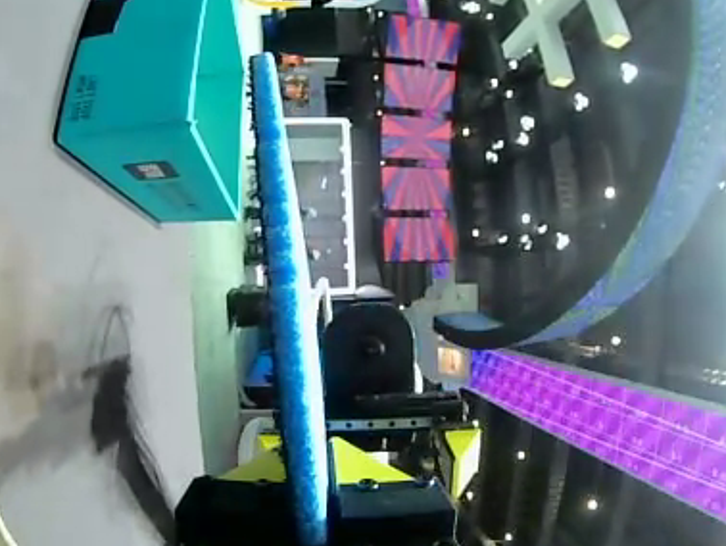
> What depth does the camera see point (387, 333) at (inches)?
11.2
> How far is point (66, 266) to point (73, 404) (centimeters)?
14.0
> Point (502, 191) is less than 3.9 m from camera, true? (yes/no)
no
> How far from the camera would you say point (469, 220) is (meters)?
6.925
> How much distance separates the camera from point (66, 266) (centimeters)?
32.6
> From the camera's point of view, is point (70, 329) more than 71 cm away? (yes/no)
no
